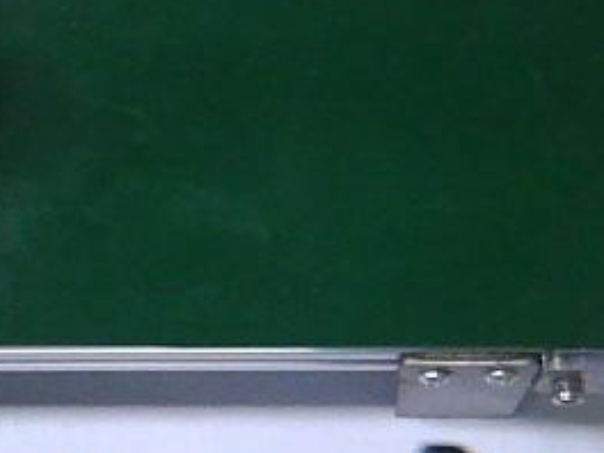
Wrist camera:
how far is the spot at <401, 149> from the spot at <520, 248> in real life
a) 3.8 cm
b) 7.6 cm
a) 3.8 cm
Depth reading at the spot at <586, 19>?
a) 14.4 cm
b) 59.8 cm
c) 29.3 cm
c) 29.3 cm
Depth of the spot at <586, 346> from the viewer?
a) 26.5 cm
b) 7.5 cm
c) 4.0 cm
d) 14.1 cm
a) 26.5 cm
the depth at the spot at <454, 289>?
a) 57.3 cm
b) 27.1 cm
b) 27.1 cm
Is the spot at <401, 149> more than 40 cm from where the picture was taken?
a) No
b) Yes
a) No
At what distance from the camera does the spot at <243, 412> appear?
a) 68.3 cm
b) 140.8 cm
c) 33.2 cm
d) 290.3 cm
c) 33.2 cm
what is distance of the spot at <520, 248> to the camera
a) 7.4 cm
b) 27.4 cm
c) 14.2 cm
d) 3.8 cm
b) 27.4 cm
